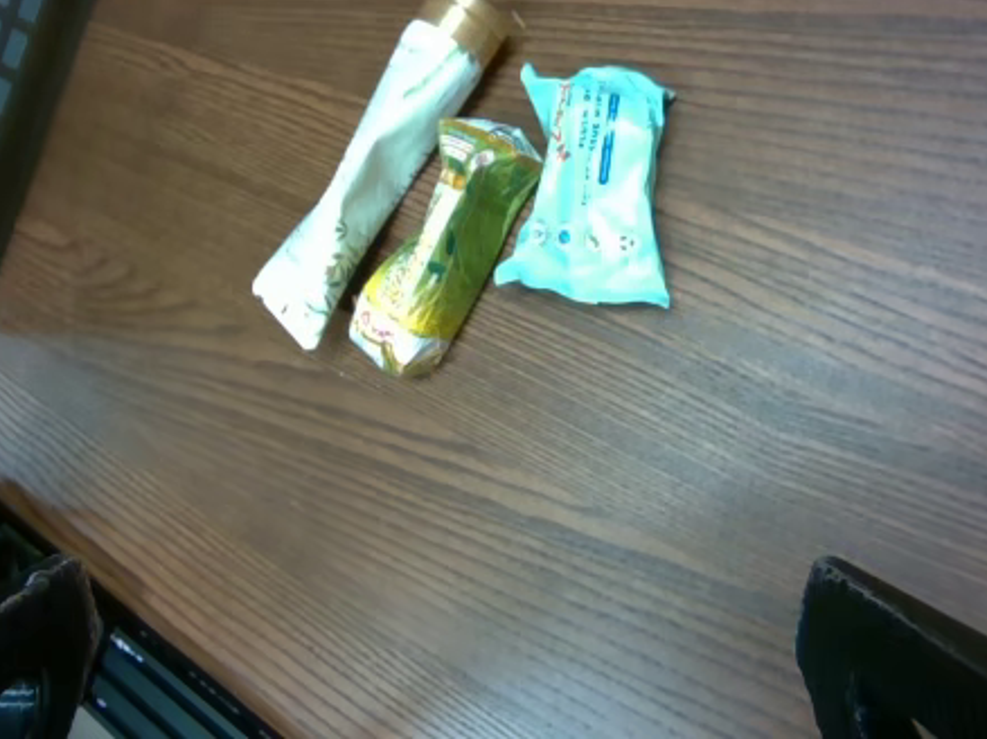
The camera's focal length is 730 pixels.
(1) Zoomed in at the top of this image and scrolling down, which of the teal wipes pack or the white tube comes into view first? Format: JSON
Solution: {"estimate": "the white tube"}
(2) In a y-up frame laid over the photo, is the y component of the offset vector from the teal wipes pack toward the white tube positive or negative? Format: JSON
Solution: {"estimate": "positive"}
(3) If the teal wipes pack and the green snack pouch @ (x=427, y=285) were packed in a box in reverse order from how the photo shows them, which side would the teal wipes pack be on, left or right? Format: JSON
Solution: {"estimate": "left"}
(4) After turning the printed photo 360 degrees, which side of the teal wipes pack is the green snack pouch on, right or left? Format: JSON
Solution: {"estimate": "left"}
